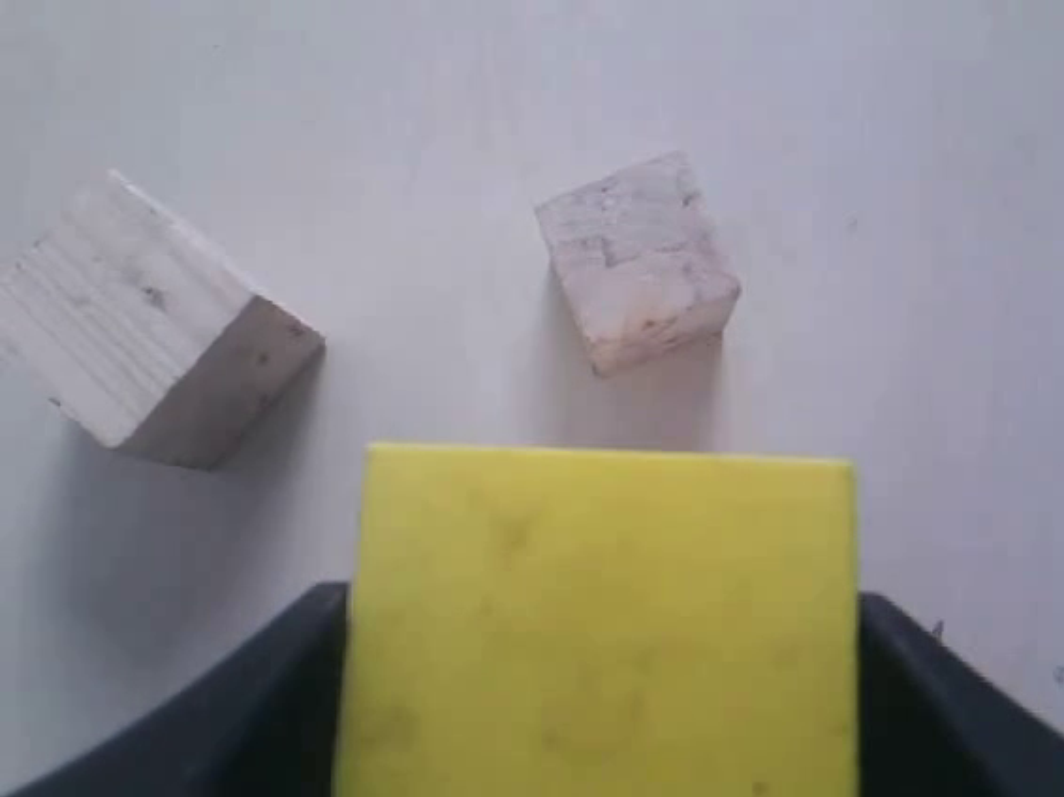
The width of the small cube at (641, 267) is four centimetres.
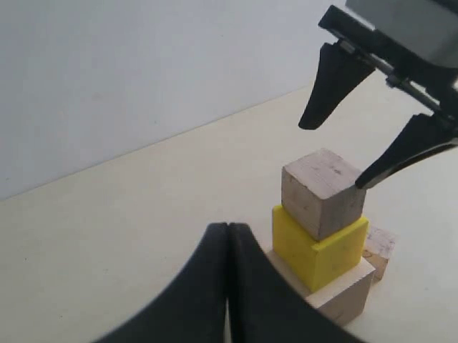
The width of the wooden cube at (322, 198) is seven centimetres.
